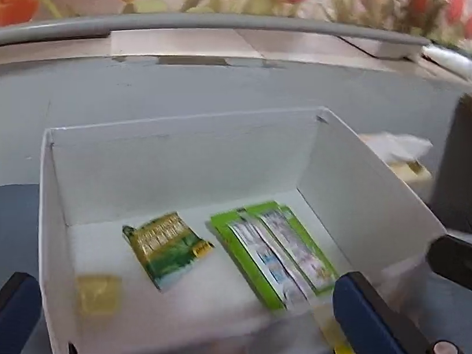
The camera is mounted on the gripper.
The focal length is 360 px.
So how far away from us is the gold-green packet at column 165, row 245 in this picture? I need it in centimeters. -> 32.6
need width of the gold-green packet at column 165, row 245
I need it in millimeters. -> 58
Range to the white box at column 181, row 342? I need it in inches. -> 6.0
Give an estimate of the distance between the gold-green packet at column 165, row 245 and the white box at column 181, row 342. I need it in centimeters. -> 17.4
